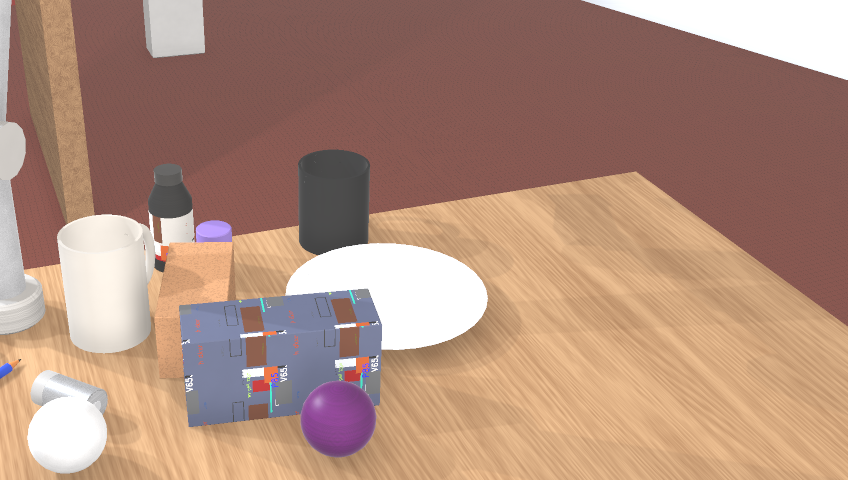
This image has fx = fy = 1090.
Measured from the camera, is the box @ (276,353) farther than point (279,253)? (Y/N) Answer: N
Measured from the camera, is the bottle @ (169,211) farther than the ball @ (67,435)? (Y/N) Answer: Y
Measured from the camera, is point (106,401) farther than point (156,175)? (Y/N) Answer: N
